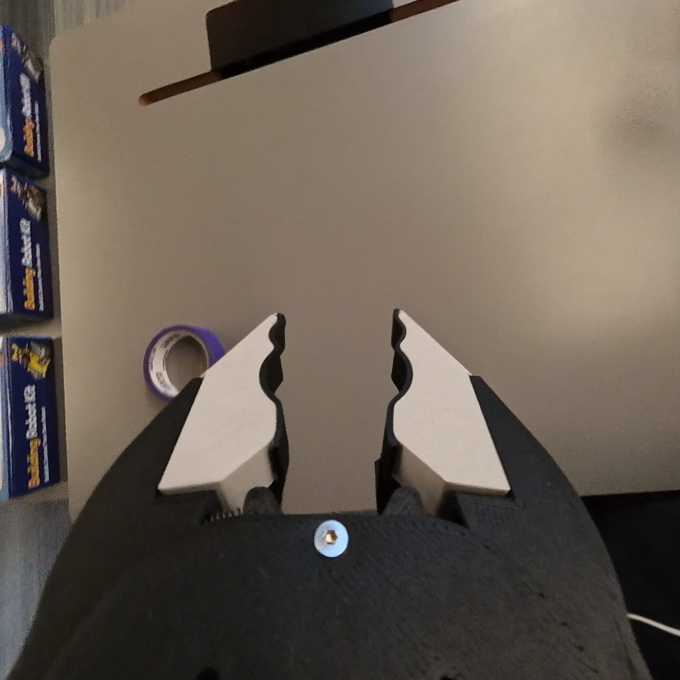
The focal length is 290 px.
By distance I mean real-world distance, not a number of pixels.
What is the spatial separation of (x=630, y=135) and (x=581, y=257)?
0.14m

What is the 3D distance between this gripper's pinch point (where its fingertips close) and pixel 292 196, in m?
0.27

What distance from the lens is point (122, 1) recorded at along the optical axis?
144.4cm

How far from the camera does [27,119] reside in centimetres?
46.1

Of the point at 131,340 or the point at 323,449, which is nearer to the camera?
the point at 323,449

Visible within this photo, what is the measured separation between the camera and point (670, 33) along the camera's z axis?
11.85 inches

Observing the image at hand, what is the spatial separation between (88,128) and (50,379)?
0.38 metres

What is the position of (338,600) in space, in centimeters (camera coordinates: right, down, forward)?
(0.0, 3.9, 4.3)

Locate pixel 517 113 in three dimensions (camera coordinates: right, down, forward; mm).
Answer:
(200, -255, 321)

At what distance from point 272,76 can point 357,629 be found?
0.53m

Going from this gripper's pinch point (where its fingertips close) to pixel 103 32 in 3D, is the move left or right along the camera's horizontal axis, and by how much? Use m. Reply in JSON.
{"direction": "left", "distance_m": 0.363}

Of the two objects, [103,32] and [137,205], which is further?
[103,32]

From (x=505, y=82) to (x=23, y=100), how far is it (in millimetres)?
721

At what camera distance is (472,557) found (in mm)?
48

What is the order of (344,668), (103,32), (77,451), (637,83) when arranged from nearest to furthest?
(344,668) → (637,83) → (77,451) → (103,32)

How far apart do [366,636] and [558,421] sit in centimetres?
33.1

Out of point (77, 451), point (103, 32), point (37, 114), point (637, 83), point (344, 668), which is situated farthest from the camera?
point (37, 114)

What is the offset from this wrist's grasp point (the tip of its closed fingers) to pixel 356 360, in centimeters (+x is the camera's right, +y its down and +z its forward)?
(2.0, 3.8, 17.5)

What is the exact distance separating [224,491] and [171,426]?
26mm

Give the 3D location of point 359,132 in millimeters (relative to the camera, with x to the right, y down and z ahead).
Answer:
(24, -255, 352)

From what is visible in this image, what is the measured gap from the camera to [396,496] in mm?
60

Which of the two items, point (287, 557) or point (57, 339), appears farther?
point (57, 339)

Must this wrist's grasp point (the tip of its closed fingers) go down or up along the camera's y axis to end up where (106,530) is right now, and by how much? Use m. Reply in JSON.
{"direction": "down", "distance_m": 0.051}

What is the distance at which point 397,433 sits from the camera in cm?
7.4

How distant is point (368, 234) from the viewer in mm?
339

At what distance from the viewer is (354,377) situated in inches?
12.87

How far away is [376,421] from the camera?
31.8 centimetres
